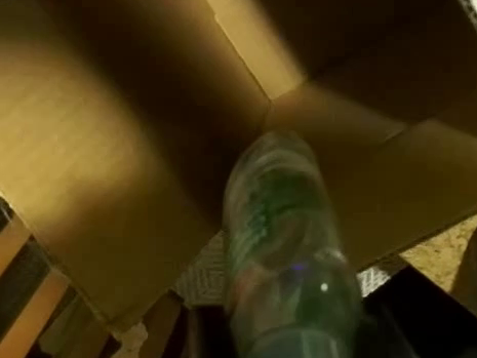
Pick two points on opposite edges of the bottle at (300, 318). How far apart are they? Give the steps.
Physical size ≈ 2.8 cm
Edges: (232, 332), (360, 307)
Size in the image = √((360 − 232)² + (332 − 307)²) = 130 px
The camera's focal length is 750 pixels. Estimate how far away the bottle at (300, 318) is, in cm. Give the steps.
Depth = focal length × physical size ÷ size in the image = 750 × 2.8 ÷ 130 = 16.2 cm
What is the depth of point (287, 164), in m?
0.212
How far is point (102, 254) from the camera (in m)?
0.361
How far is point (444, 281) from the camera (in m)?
0.591
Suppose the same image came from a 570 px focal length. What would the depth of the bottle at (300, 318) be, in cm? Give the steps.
Depth = focal length × physical size ÷ size in the image = 570 × 2.8 ÷ 130 = 12.3 cm
